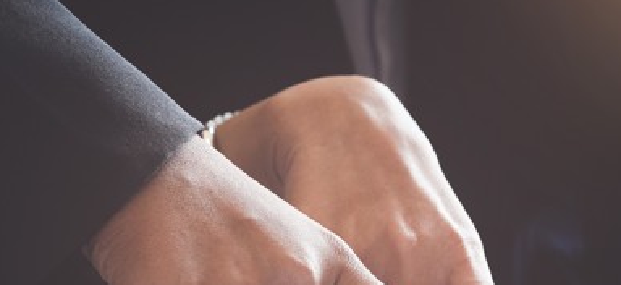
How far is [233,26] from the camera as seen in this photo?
1067 millimetres

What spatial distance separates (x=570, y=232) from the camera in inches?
43.0

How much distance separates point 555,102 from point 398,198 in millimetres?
492

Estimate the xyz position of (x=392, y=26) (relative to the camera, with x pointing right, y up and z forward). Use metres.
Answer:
(0.08, 0.11, 1.09)

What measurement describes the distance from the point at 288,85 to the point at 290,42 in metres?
0.04

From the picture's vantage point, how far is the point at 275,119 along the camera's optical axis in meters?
0.76

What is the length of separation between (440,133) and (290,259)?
59cm

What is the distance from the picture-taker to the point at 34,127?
57 cm

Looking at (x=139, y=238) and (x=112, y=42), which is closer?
(x=139, y=238)

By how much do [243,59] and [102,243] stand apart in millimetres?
519

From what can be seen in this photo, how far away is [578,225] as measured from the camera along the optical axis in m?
1.09

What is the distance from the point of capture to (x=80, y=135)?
1.83 feet

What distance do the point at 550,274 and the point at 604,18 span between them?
10.4 inches

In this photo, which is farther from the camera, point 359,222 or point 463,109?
point 463,109

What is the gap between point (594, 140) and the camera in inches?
43.8

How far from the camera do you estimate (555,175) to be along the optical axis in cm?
111

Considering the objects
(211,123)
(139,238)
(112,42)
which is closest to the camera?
(139,238)

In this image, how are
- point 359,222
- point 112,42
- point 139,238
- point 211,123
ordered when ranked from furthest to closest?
point 112,42 → point 211,123 → point 359,222 → point 139,238

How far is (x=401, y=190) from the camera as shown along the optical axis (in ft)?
2.27

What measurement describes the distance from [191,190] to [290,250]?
56 mm

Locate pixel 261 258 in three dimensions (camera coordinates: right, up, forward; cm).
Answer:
(-2, -5, 55)

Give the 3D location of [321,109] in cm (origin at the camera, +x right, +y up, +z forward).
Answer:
(1, 2, 74)

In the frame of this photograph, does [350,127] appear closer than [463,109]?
Yes
